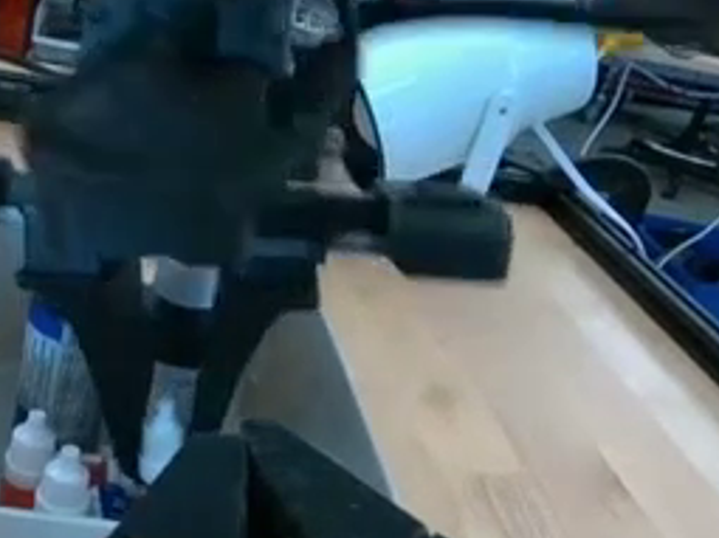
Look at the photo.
- The surface at (630, 181) is further than the surface at (226, 60) by how much? Answer in a sentence.
- The distance from the camera to the surface at (630, 181) minus the distance to the surface at (226, 60) comes out to 60.4 cm.
- Can you see whether the surface at (291, 201) or the surface at (325, 536) is farther from the camera? Use a full sentence.
- Of the surface at (291, 201) and the surface at (325, 536), the more remote from the camera is the surface at (291, 201).
- Compute the depth of the surface at (585, 238) in camera coordinates. Use a full sentence.
- The z-distance from the camera to the surface at (585, 238) is 74.3 cm.
- how far away is the surface at (601, 525) from the camera in this shot
Use a full sentence.
- In this image, the depth of the surface at (601, 525) is roughly 42.3 cm.
- Tell me how far into the scene the surface at (100, 322) sits, measured from the camera. Use a full sentence.
- The range from the camera to the surface at (100, 322) is 25.8 cm.
